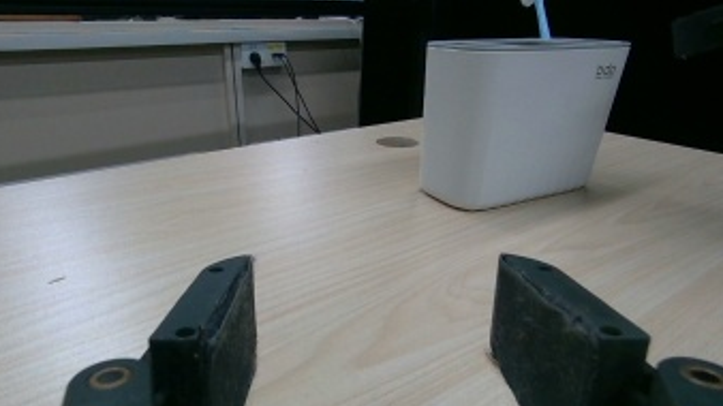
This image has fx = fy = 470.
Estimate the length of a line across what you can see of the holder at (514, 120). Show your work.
True size ≈ 14.4 cm
Edge pixels: (424, 123), (604, 123)
Size in the image = 604 - 424 = 180 px
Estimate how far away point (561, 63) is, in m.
0.311
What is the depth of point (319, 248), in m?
0.291
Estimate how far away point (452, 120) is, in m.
0.324
